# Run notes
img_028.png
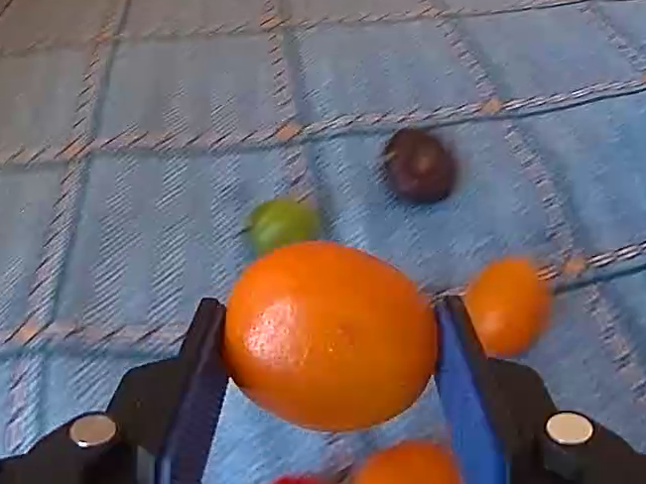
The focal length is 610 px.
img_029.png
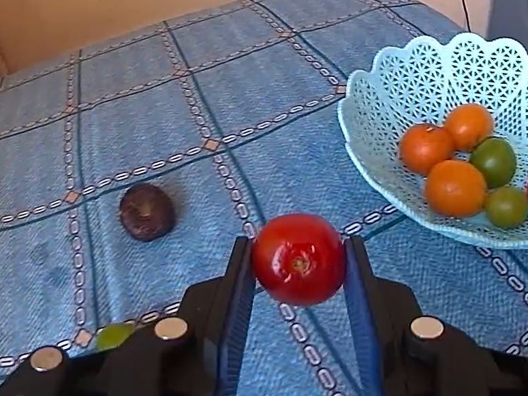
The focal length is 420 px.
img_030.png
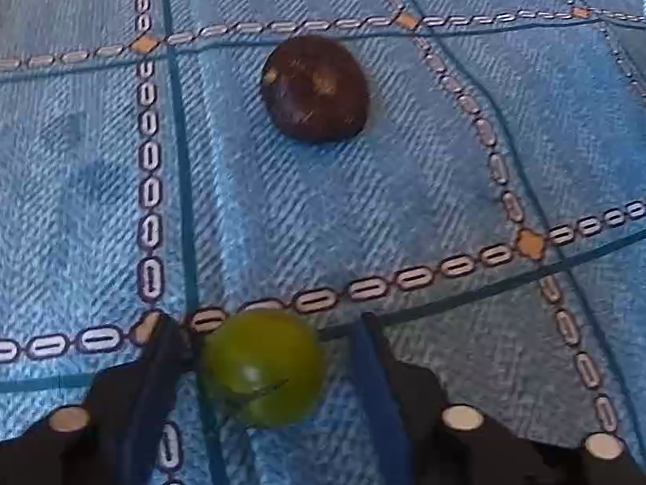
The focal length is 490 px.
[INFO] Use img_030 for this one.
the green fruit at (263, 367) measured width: 29 mm.
